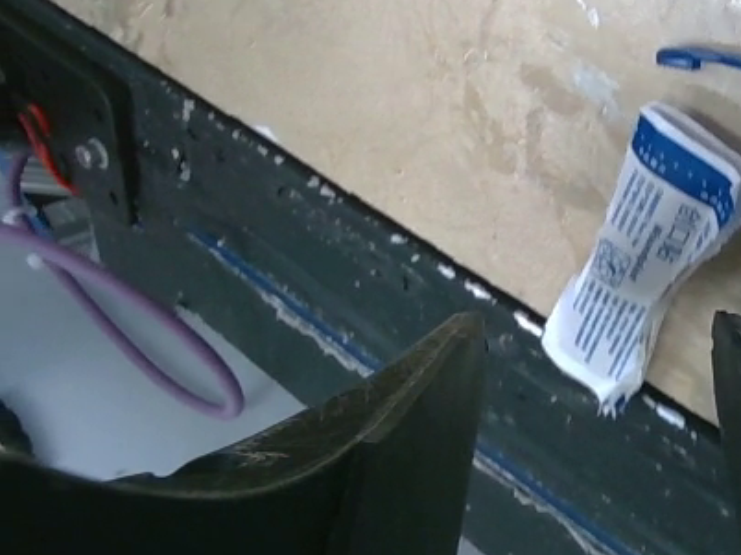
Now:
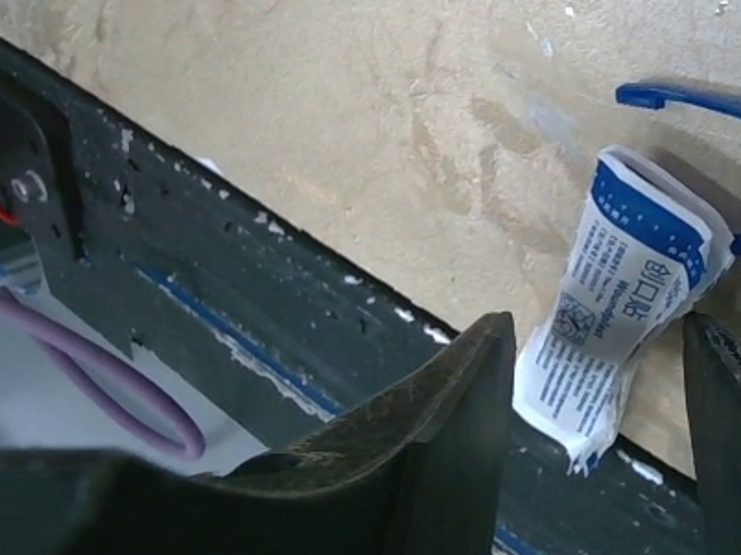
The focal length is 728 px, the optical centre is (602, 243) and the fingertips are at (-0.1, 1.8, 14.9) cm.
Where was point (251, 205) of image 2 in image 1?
[304, 170]
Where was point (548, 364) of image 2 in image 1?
[584, 308]
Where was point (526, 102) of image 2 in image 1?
[572, 67]
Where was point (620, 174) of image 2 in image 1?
[659, 126]
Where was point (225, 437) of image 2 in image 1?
[265, 396]
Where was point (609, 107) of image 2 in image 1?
[649, 70]
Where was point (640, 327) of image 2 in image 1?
[671, 269]
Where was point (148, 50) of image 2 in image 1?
[215, 25]
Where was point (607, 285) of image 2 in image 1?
[643, 230]
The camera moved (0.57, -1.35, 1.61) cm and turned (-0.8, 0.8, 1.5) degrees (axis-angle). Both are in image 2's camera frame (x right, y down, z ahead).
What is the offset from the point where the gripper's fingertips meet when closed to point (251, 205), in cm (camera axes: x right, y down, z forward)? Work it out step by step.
Match in image 1: (304, 170)
Lens distortion: small
Corrected for the turn = (304, 170) rotated by (0.8, -0.8, -1.5) degrees = (290, 167)
Parallax in x = 290 - 251 = 39 px
Pixels from centre = 290 - 602 = -312 px
Depth = (focal length * move right - pixels from centre * move ahead) / parallax = (728 * 0.57 - (-312) * 1.61) / 39 = (414.96 - (-502.32)) / 39 = 917.28 / 39 = 23.5 cm
Right of the camera = (x - centre x) * depth / focal length = (251 - 602) * 23.5 / 728 = -11.3 cm
Down from the camera = (y - centre y) * depth / focal length = (205 - 243) * 23.5 / 728 = -1.2 cm
From the fingertips = (right, down, depth) - fingertips = (-11.3, -1.2, 23.5) - (-0.1, 1.8, 14.9) = (-11.2, -3.0, 8.6) cm
Would the fingertips close on that exact spot? no
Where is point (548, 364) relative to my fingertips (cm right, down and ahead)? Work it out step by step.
Match in image 1: (584, 308)
Lens distortion: small
Corrected for the turn = (584, 308) rotated by (0.8, -0.8, -1.5) degrees = (575, 298)
Parallax in y = 298 - 364 = -66 px
Pixels from centre = 298 - 243 = 55 px
Depth = (focal length * move down - pixels from centre * move ahead) / parallax = (728 * (-1.35) - 55 * 1.61) / (-66) = (-982.8 - 88.55) / (-66) = -1071.35 / (-66) = 16.2 cm
Right of the camera = (x - centre x) * depth / focal length = (548 - 602) * 16.2 / 728 = -1.2 cm
Down from the camera = (y - centre y) * depth / focal length = (364 - 243) * 16.2 / 728 = 2.7 cm
From the fingertips = (right, down, depth) - fingertips = (-1.2, 2.7, 16.2) - (-0.1, 1.8, 14.9) = (-1.1, 0.9, 1.3) cm
Would the fingertips close on that exact spot? maybe
